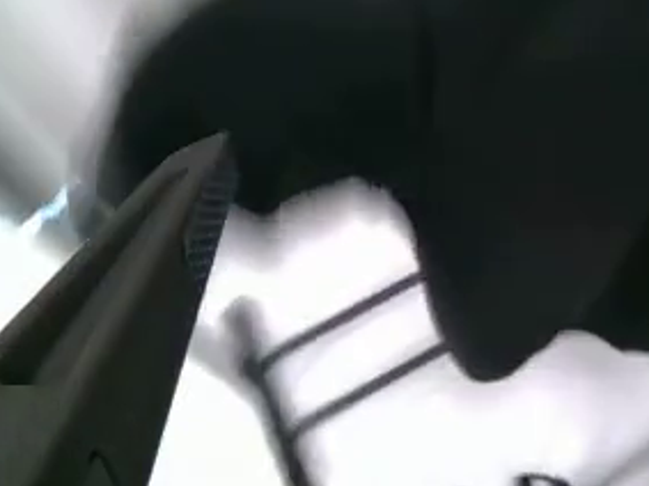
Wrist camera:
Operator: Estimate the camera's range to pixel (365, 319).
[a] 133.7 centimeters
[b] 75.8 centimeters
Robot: a
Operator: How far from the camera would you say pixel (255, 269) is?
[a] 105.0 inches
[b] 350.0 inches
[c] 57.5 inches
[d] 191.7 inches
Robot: c
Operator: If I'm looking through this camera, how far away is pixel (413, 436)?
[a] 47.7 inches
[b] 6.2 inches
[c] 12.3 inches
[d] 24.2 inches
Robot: a
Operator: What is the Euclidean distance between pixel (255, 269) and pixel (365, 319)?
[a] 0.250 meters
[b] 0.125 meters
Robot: a
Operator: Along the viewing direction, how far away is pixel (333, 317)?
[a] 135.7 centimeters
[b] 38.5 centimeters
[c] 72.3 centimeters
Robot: a
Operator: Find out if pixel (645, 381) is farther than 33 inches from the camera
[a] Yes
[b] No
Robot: a
